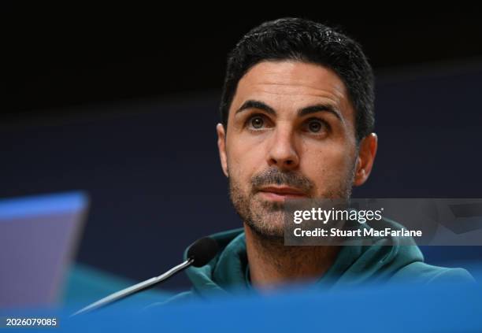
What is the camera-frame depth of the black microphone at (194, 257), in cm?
523.8
